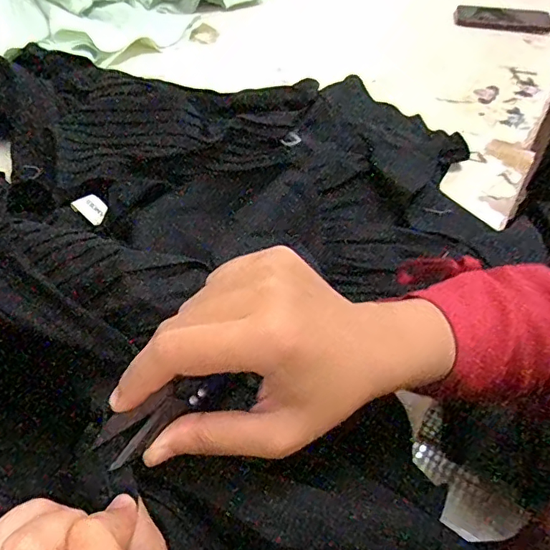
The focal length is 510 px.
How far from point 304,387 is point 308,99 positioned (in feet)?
1.806

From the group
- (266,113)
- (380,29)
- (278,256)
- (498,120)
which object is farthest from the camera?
(380,29)

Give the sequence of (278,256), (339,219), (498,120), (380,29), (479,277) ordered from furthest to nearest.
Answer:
1. (380,29)
2. (498,120)
3. (339,219)
4. (479,277)
5. (278,256)

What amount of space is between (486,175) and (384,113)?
0.162m

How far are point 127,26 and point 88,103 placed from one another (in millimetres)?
450

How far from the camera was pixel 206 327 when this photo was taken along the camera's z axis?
7.56 inches

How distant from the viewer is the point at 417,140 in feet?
2.162

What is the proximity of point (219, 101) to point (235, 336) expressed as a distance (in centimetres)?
47.0

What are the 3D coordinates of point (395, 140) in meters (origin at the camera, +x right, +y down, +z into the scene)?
(0.151, -0.170, 0.656)

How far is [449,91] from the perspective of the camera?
121.4 centimetres

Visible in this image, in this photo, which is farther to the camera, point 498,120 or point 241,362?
point 498,120

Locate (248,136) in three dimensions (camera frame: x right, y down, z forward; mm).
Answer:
(-32, -163, 594)

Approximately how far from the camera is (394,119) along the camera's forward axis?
2.303ft

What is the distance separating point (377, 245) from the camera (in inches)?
20.71

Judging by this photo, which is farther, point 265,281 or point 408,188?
point 408,188

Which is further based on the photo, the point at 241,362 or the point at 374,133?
the point at 374,133

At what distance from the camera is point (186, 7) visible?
96.9cm

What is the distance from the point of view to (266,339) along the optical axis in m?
0.190

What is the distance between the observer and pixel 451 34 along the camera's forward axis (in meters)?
1.346

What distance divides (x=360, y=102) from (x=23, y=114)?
17.32 inches

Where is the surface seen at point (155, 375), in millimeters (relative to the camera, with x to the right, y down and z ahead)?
(-45, 38, 189)

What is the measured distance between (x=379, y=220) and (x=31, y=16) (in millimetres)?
663

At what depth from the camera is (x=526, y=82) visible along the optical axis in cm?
83.4
